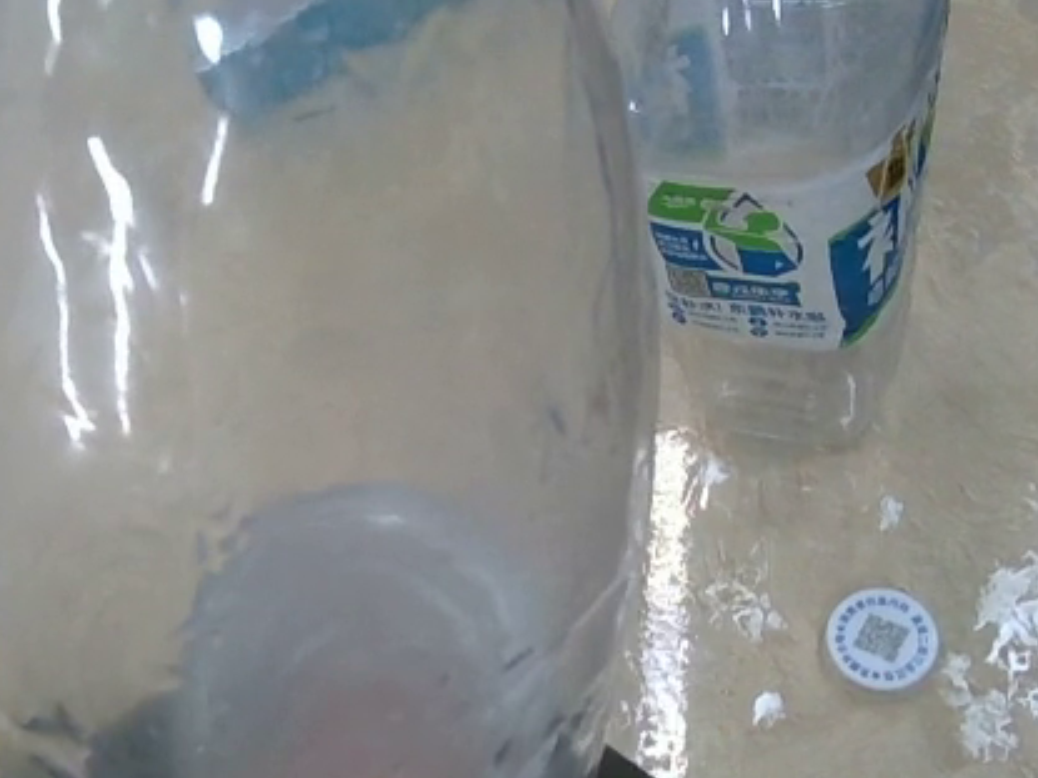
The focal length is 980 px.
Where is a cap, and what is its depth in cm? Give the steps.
Location: (884, 639)
Edges: (882, 589), (882, 691)
Span in the image = 691 − 589 = 102 px
Physical span ≈ 2.9 cm
Depth = focal length × physical span ÷ span in the image = 980 × 2.9 ÷ 102 = 27.9 cm
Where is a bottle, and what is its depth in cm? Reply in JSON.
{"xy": [784, 13], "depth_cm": 17.4}
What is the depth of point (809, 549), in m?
0.30
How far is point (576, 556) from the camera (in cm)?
31.3
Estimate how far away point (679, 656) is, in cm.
30.1
